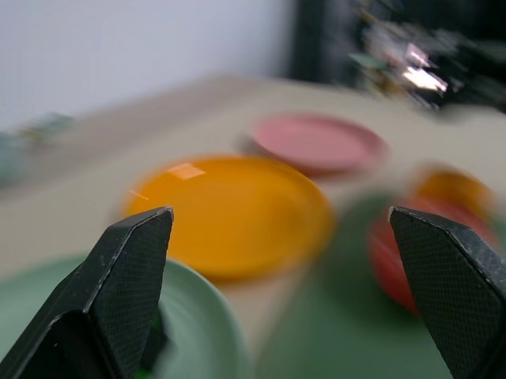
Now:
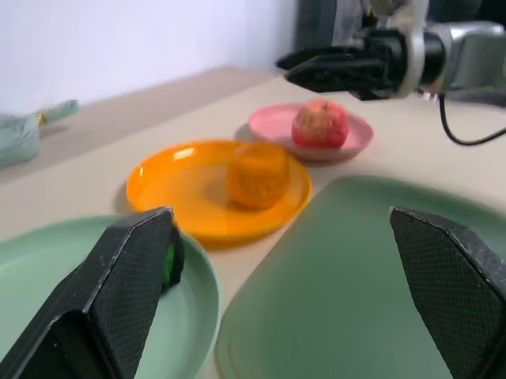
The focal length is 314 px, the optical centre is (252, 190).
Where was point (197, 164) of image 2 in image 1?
[197, 183]
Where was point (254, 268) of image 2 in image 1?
[270, 307]
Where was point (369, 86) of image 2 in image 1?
moved
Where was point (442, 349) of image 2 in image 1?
on the gripper
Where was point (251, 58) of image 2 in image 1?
[247, 64]
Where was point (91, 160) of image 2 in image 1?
[81, 181]
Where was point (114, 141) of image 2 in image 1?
[106, 158]
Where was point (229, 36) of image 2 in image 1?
[224, 42]
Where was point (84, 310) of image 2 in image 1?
on the gripper
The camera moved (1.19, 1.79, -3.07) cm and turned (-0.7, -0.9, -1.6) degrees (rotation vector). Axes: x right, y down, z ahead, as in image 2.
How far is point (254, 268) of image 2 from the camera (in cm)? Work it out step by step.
Same point in image 1: (270, 307)
Lens distortion: small
With the camera's turn undone = (270, 307) rotated by (0.7, 0.9, 1.6) degrees = (272, 303)
Parallax in y = 303 − 268 = 35 px
Pixels from centre = 303 − 190 = 113 px
Depth = (focal length × move down − pixels from centre × move ahead) ÷ parallax = (314 × 1.79 − 113 × (-3.07)) ÷ 35 = (562.06 − (-346.91)) ÷ 35 = 908.97 ÷ 35 = 26.0 cm
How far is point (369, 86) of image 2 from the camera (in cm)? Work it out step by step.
Same point in image 1: it moved, so can't triangulate
Estimated depth ≈ 28.3 cm
